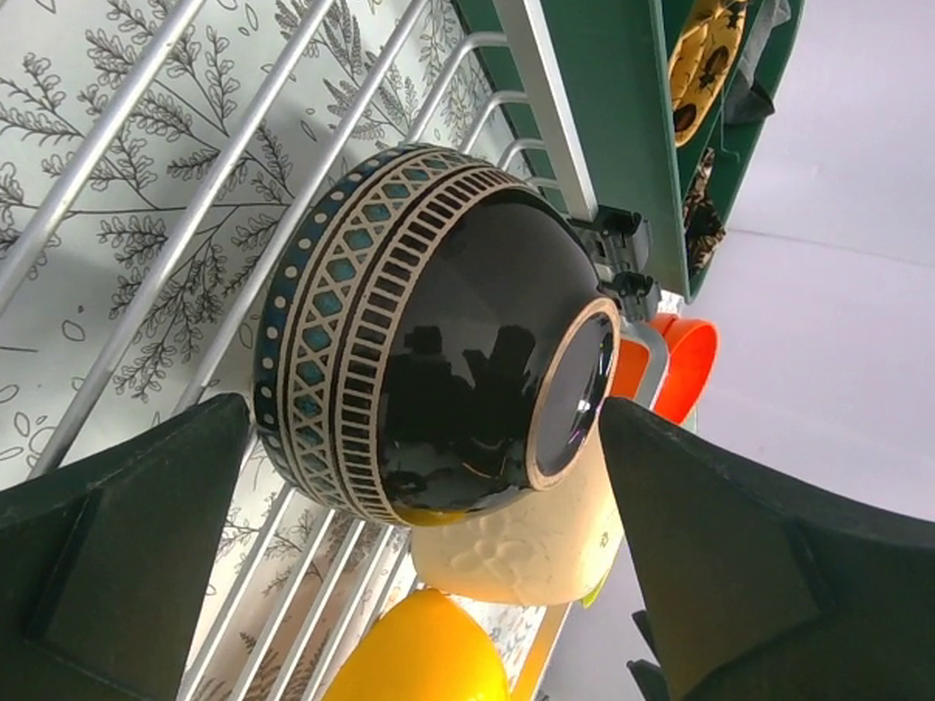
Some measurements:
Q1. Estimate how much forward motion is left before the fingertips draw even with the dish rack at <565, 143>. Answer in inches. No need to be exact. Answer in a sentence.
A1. Along the tool axis, the dish rack at <565, 143> sits beyond the tool tip by 4in.

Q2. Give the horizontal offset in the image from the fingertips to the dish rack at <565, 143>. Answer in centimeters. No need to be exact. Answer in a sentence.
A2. The lateral move that lines the hand up with the dish rack at <565, 143> is 5cm right.

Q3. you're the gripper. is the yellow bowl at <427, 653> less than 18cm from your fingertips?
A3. yep

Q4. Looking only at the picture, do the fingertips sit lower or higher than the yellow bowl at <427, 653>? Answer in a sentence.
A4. In the picture, the fingertips appear higher than the yellow bowl at <427, 653>.

